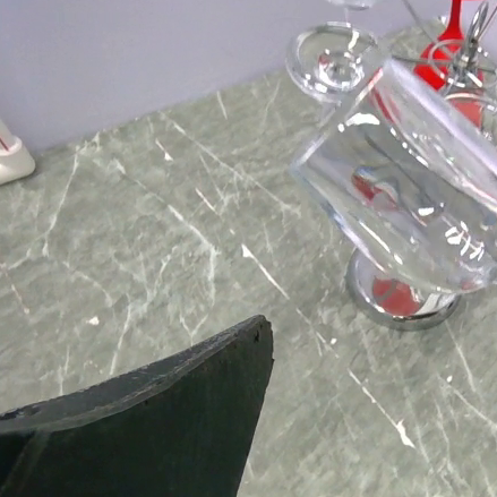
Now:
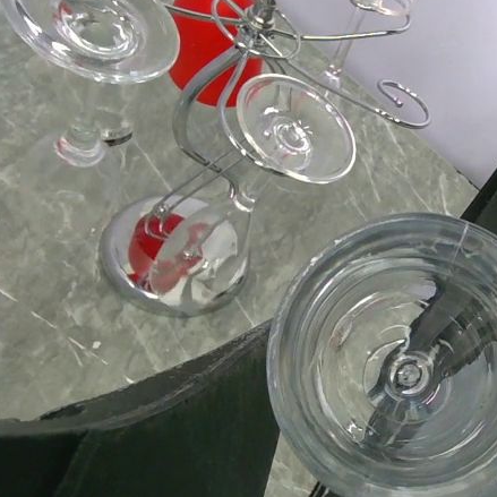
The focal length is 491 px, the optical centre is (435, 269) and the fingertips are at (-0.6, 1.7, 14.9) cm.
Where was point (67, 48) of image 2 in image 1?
[325, 87]
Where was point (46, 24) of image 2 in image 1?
[313, 72]
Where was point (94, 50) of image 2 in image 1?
[340, 86]
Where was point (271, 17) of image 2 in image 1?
[474, 55]
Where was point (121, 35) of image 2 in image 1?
[356, 72]
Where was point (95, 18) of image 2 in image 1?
[340, 64]
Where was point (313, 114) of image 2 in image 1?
[492, 123]
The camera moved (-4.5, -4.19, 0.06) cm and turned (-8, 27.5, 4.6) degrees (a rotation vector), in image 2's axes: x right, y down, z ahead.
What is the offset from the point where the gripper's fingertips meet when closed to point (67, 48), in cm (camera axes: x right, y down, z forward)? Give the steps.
In image 1: (325, 87)
Lens distortion: small
Without the rotation = (325, 87) rotated by (8, -27.5, -4.6) degrees = (-29, -42)
Parallax in x = -29 - 67 = -96 px
Pixels from centre = -29 - 435 = -464 px
Depth = (focal length * move right - pixels from centre * move ahead) / parallax = (491 * (-4.5) - (-464) * 0.06) / (-96) = (-2209.5 - (-27.84)) / (-96) = -2181.66 / (-96) = 22.7 cm
Right of the camera ≈ -17.3 cm
Down from the camera ≈ -10.4 cm
Offset = (right, down, depth) - fingertips = (-17.3, -10.4, 22.7) - (-0.6, 1.7, 14.9) = (-16.7, -12.1, 7.8) cm
Between the fingers? no
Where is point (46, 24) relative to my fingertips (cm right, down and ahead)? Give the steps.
In image 1: (313, 72)
Lens distortion: small
Without the rotation = (313, 72) rotated by (8, -27.5, -4.6) degrees = (-55, -69)
Parallax in x = -55 - 46 = -101 px
Pixels from centre = -55 - 435 = -490 px
Depth = (focal length * move right - pixels from centre * move ahead) / parallax = (491 * (-4.5) - (-490) * 0.06) / (-101) = (-2209.5 - (-29.4)) / (-101) = -2180.1 / (-101) = 21.6 cm
Right of the camera ≈ -17.4 cm
Down from the camera ≈ -10.9 cm
Offset = (right, down, depth) - fingertips = (-17.4, -10.9, 21.6) - (-0.6, 1.7, 14.9) = (-16.8, -12.6, 6.7) cm
Between the fingers? no
